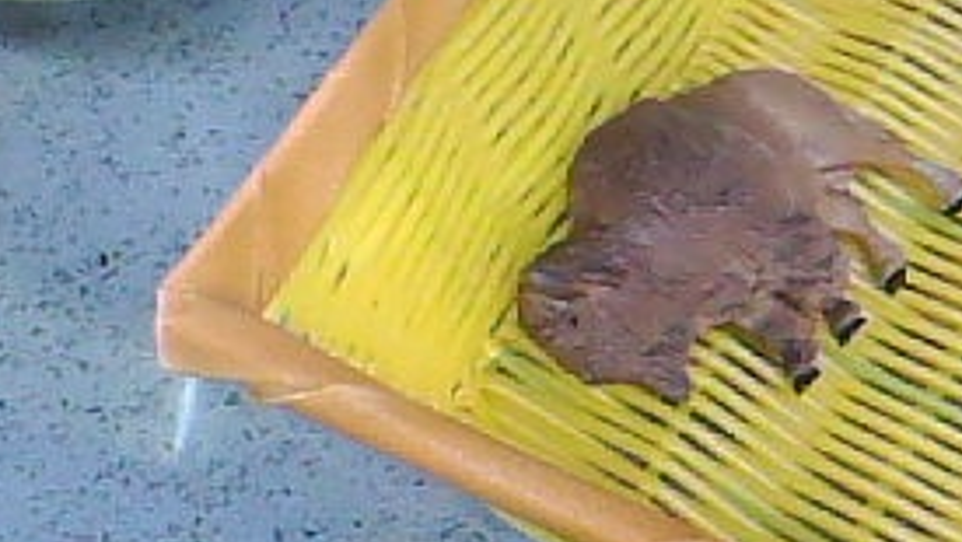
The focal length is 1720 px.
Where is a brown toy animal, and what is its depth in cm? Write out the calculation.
Location: (718, 211)
Endpoints: (579, 155), (854, 330)
Size in pixels = √((854 - 579)² + (330 - 155)²) = 326 px
Physical size ≈ 6.0 cm
Depth = focal length × physical size / size in pixels = 1720 × 6.0 / 326 = 31.7 cm
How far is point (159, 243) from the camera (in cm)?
34.9
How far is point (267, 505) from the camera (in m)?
0.321
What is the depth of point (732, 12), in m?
0.371
